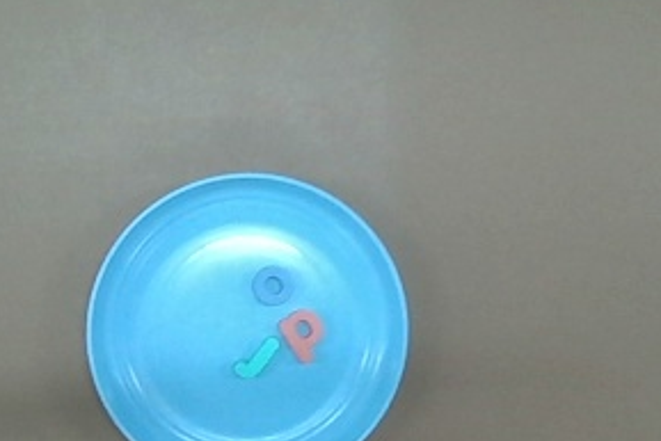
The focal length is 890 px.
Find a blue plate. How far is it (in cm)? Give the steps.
Position in the image: (245, 321)
Edge pixels: (88, 332), (408, 332)
Span in the image = 408 − 88 = 320 px
True span ≈ 19.8 cm
Depth = focal length × true span / span in the image = 890 × 19.8 / 320 = 55.1 cm
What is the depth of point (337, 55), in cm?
56.1
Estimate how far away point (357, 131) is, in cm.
56.6
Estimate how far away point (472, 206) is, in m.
0.579
